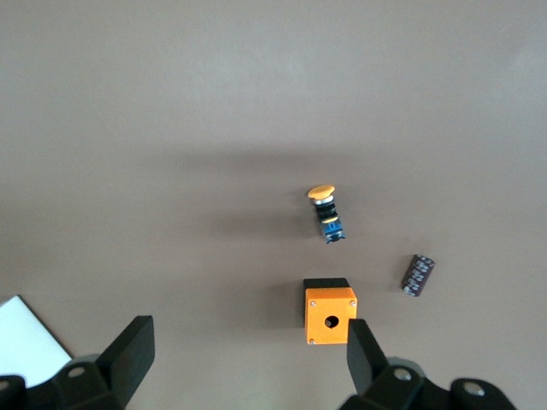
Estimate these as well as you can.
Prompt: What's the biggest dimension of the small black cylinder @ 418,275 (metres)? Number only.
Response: 0.066

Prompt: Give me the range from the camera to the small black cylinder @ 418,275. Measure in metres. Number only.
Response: 0.515

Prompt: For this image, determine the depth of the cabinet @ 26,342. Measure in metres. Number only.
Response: 0.499

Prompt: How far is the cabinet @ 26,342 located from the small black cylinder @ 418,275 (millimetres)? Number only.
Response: 611

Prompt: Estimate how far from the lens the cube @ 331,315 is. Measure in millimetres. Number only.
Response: 497

